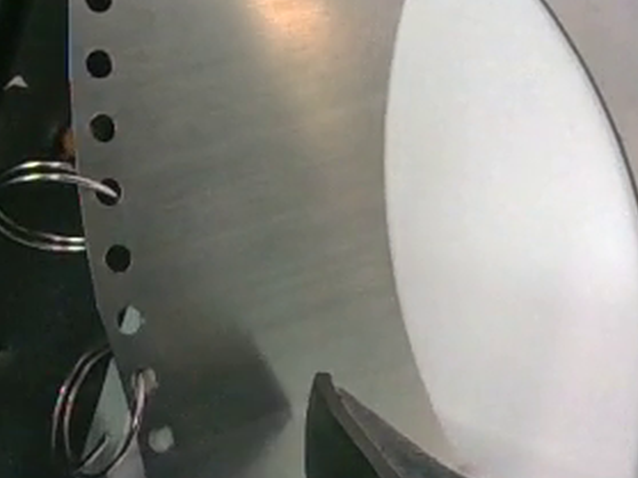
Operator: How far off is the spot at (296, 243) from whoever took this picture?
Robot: I'd say 0.162 meters.
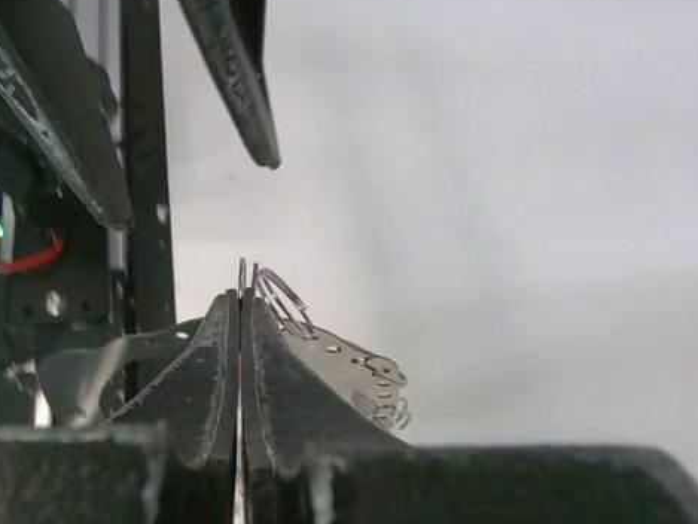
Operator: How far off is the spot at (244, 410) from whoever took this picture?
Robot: I'd say 0.085 meters.
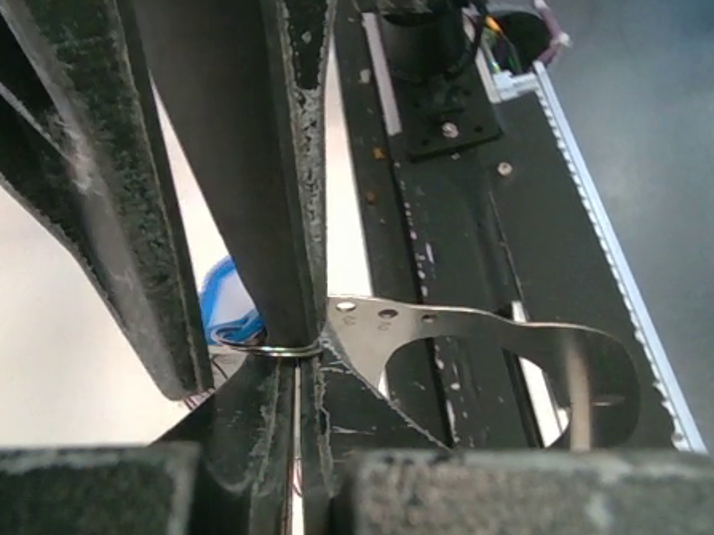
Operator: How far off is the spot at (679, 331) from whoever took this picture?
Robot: I'd say 0.416 meters.
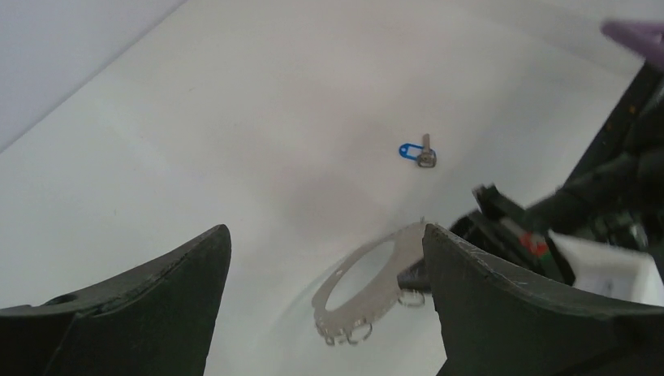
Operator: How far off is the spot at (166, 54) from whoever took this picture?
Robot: I'd say 0.607 meters.
